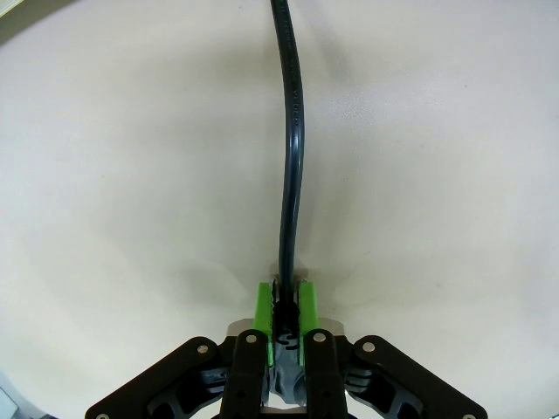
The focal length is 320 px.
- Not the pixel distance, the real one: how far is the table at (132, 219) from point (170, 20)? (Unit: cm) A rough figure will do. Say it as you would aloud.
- Ten centimetres
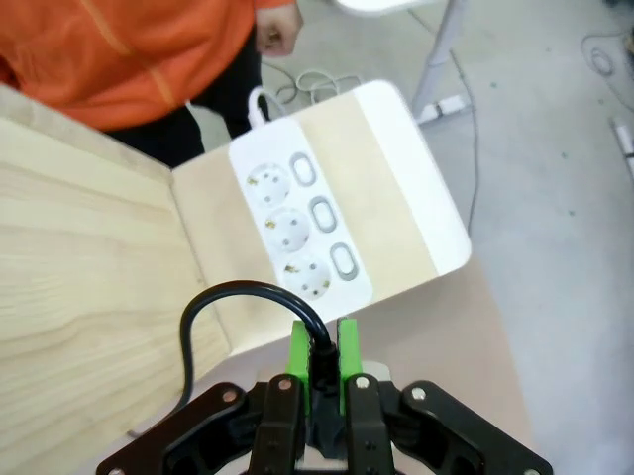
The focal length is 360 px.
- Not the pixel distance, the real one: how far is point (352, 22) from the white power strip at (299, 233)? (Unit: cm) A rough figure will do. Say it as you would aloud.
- One hundred fifty centimetres
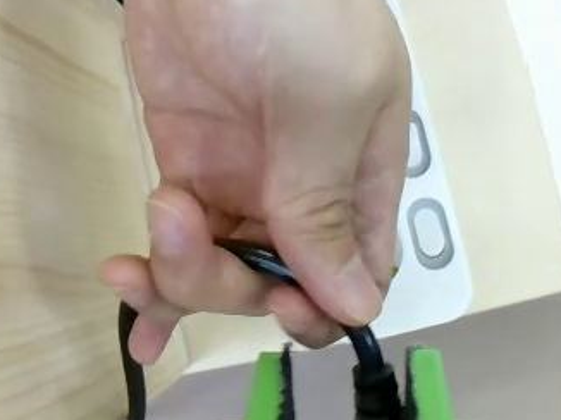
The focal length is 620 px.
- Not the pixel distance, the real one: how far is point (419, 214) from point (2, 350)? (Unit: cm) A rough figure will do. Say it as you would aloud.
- Eighteen centimetres
